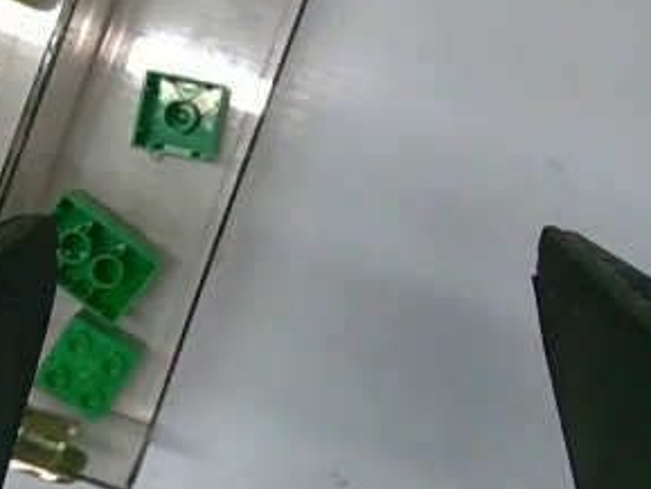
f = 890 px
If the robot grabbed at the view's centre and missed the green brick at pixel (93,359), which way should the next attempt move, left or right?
left

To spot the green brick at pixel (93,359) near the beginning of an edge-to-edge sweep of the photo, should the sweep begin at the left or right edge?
left

